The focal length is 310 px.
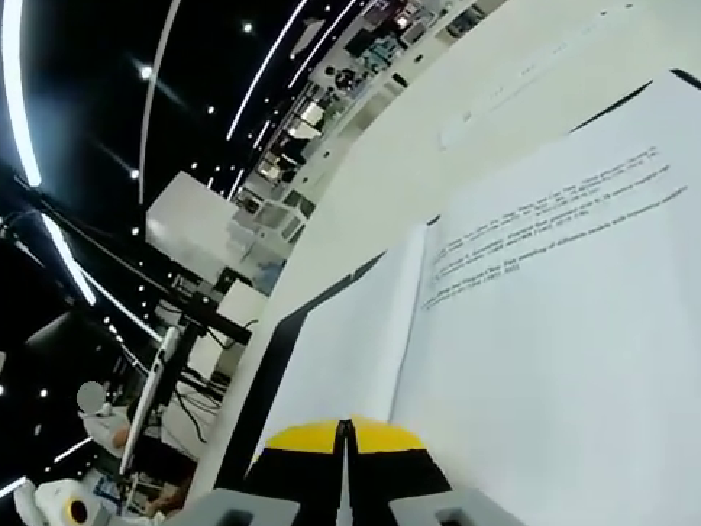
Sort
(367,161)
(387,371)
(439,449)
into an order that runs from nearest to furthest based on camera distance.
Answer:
(439,449)
(387,371)
(367,161)

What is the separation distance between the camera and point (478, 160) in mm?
236

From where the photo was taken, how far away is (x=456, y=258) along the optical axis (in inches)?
6.89

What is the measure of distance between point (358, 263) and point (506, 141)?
19.6 cm

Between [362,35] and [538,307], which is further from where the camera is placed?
[362,35]

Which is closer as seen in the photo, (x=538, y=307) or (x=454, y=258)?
(x=538, y=307)

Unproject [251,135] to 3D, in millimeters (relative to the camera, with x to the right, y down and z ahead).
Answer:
(-1802, -2390, 5122)

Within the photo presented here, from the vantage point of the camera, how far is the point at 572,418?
6.9 centimetres

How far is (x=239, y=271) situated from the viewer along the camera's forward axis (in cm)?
406.4

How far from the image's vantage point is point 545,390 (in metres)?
0.084

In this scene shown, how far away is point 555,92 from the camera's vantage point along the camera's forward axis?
184 millimetres

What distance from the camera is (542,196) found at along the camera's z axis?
137mm

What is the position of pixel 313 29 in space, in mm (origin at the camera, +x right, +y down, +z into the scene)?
(-653, -4525, 4614)

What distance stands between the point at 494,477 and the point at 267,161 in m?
5.578

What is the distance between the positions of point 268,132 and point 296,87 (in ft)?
3.444

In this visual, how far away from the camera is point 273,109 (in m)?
5.113

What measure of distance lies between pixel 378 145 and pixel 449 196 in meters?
0.434

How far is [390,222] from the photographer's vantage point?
12.74 inches

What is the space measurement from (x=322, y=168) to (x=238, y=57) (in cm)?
298.1

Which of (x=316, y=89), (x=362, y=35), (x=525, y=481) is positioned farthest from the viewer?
(x=316, y=89)

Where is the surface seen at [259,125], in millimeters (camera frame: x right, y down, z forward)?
(-1649, -2591, 5128)

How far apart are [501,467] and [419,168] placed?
32.2cm

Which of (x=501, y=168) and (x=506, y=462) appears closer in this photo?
(x=506, y=462)
